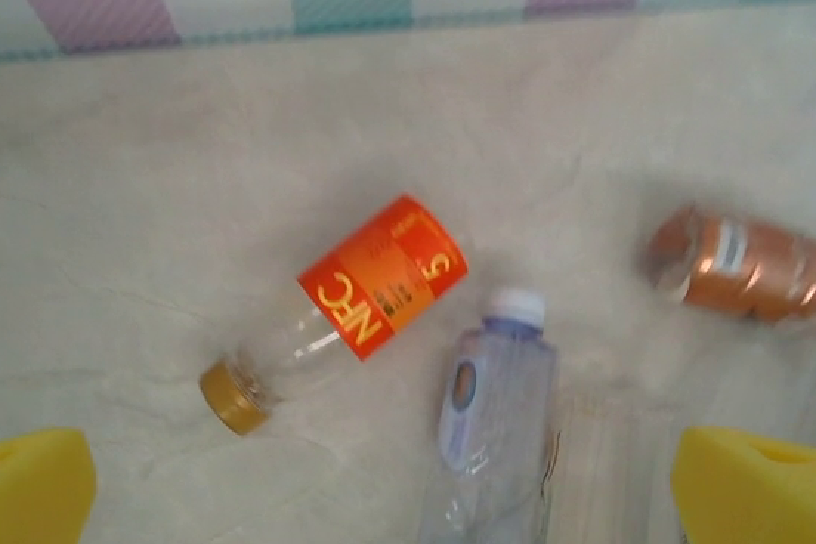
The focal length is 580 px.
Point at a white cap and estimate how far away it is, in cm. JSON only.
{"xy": [512, 303], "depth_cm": 30.7}
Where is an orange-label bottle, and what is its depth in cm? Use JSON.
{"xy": [401, 259], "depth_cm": 29.8}
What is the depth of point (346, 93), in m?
0.40
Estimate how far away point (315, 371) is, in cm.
33.6
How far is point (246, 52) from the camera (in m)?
0.42
